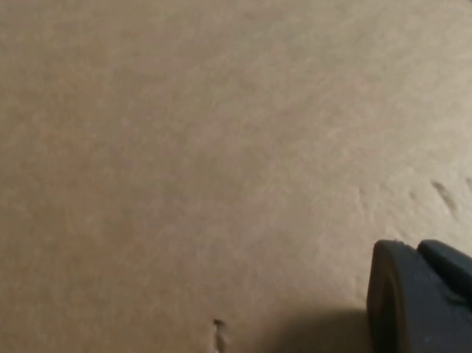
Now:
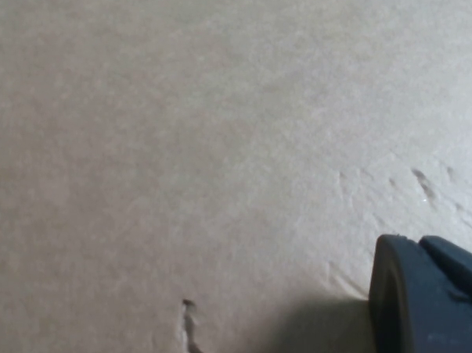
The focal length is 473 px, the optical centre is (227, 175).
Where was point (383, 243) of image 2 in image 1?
on the gripper
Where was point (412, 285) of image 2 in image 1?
on the gripper
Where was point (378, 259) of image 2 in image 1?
on the gripper
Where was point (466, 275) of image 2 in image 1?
on the gripper
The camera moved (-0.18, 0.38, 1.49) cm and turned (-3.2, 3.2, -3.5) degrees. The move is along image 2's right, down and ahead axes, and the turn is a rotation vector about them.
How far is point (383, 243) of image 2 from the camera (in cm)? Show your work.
In image 1: it moves with the camera, so can't triangulate
Estimated depth ≈ 11.3 cm
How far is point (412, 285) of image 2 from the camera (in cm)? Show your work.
In image 1: it moves with the camera, so can't triangulate
Estimated depth ≈ 8.9 cm
